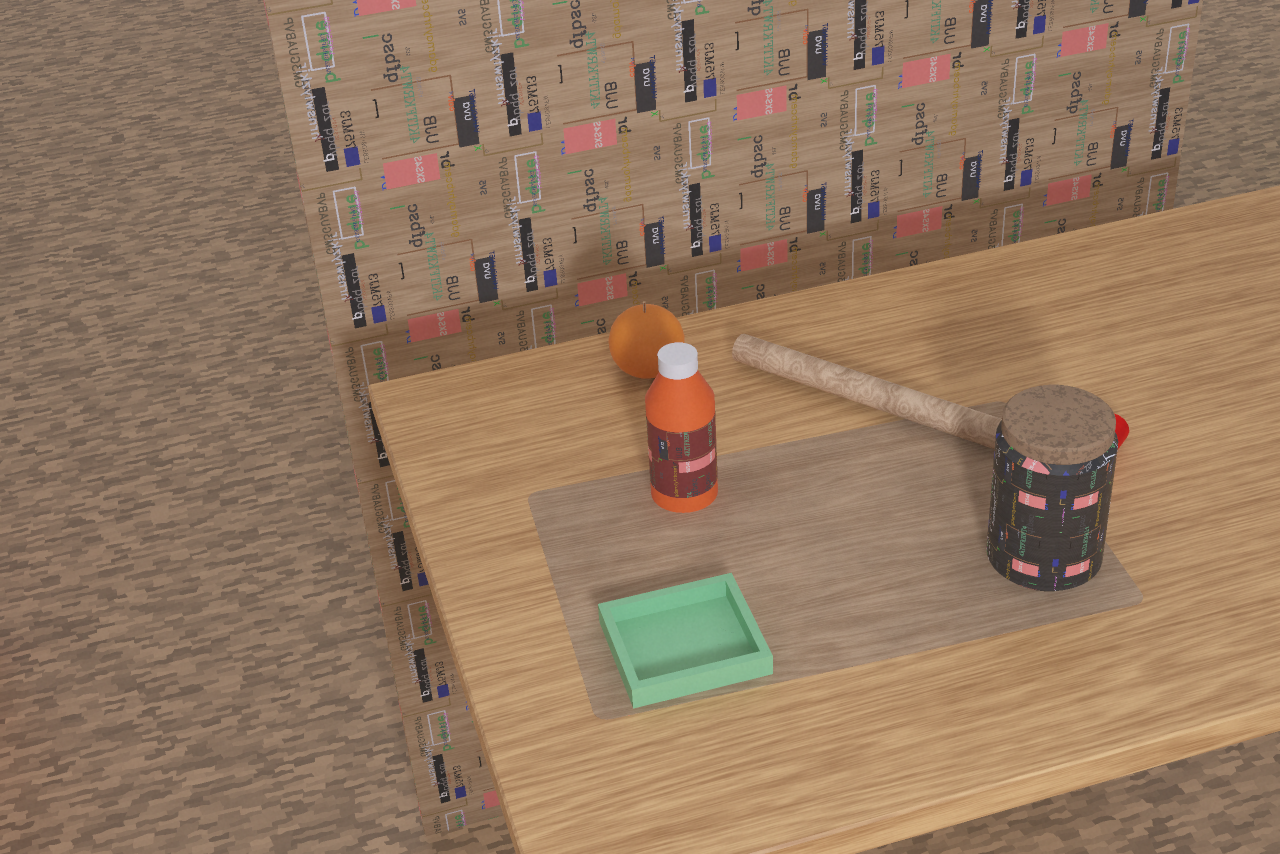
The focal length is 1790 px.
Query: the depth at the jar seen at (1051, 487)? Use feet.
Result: about 4.1 feet
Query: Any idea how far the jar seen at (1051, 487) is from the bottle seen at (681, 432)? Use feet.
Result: about 0.9 feet
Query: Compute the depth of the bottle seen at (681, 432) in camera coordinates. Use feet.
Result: about 4.5 feet
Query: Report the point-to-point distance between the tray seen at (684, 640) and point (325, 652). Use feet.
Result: about 4.5 feet
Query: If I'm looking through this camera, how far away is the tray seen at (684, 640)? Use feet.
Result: about 4.2 feet
